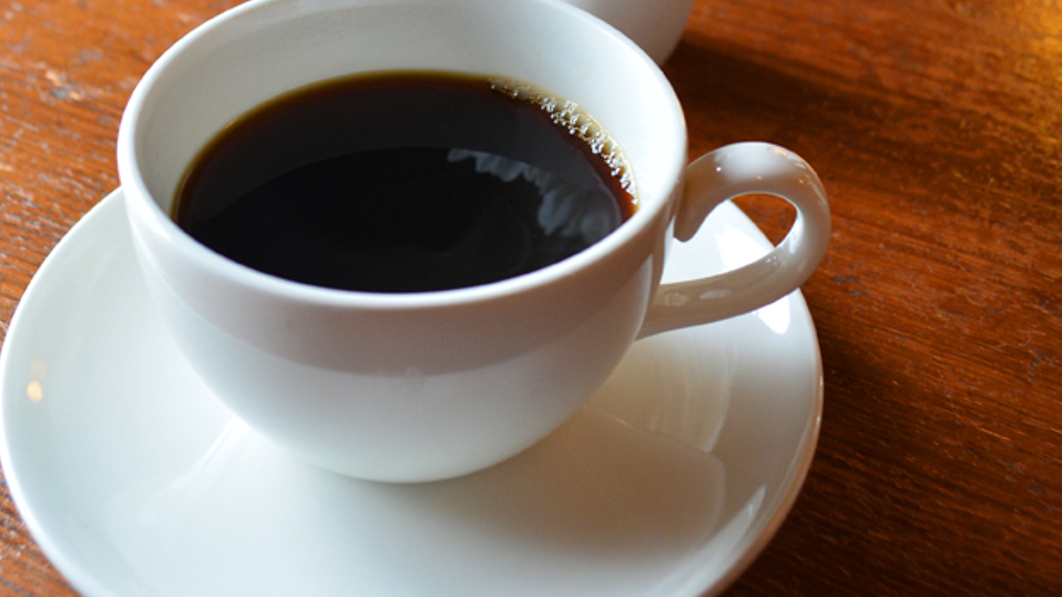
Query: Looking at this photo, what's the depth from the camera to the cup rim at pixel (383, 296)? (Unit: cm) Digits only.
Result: 29.8
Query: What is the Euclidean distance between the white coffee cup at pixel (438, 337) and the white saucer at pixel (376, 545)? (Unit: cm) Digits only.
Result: 4.8
